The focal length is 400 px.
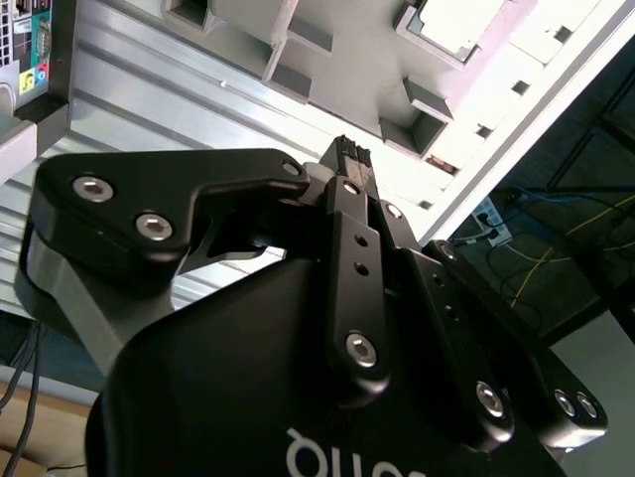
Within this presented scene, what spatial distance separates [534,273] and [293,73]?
148.8 cm

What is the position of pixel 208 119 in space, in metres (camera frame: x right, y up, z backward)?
(-0.086, 0.095, -0.318)

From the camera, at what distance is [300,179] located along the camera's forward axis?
116 millimetres

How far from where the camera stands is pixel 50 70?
0.919 feet

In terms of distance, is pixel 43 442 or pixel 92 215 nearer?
pixel 92 215

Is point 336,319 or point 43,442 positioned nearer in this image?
point 336,319

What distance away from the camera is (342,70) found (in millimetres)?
283

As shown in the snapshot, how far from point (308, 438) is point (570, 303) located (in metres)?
1.845

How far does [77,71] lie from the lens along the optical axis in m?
0.298

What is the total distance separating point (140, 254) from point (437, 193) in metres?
0.317

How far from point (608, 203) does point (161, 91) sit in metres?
1.416

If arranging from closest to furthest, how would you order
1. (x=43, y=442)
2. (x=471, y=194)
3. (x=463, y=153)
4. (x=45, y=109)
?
(x=45, y=109) < (x=463, y=153) < (x=471, y=194) < (x=43, y=442)

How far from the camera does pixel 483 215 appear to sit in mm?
1333

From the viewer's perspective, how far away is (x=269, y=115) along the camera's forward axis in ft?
1.029

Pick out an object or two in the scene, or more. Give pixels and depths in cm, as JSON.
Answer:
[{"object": "plate", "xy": [337, 20], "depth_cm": 26.2}]

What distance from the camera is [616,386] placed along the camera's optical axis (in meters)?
1.411

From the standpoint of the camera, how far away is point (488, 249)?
4.696ft

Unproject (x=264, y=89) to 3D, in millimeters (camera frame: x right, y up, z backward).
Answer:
(-39, 113, -301)
